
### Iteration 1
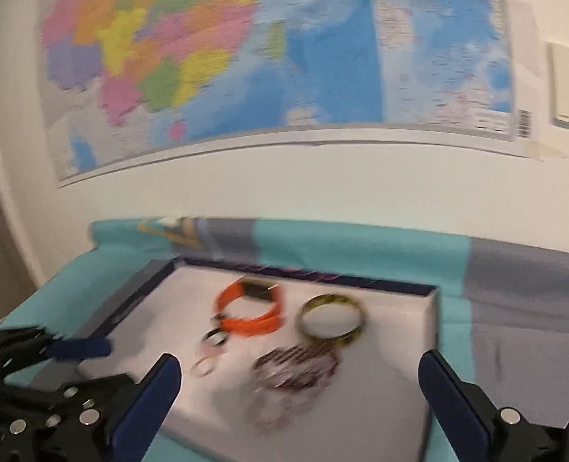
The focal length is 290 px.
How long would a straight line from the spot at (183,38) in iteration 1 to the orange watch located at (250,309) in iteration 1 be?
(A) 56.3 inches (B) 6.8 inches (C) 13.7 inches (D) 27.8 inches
C

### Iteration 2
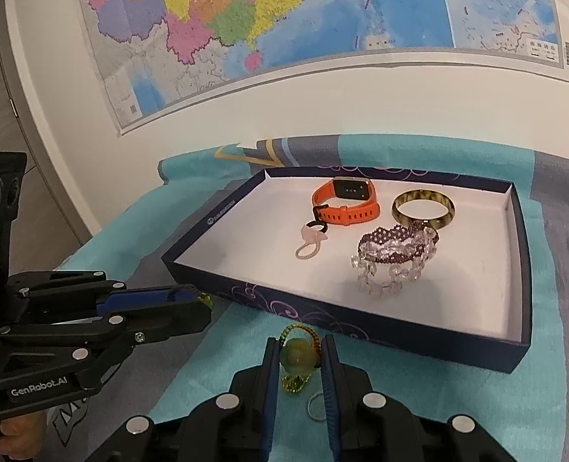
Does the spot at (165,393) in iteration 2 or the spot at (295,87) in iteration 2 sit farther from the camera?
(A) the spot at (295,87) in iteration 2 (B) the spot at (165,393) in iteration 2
A
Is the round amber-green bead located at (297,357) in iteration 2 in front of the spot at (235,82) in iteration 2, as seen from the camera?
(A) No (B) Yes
B
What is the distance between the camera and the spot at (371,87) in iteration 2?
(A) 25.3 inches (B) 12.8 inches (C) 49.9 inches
B
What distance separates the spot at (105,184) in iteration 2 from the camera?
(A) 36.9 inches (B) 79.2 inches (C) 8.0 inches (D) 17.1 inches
A
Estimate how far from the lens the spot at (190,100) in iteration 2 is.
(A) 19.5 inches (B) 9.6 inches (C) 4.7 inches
A
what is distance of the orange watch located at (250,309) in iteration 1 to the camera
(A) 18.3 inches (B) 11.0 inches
B
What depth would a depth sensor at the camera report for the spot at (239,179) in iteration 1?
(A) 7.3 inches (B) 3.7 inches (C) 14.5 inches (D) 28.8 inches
C
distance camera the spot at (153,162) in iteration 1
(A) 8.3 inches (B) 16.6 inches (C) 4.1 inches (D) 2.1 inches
B
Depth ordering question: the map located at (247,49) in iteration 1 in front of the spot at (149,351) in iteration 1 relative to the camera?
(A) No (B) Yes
A
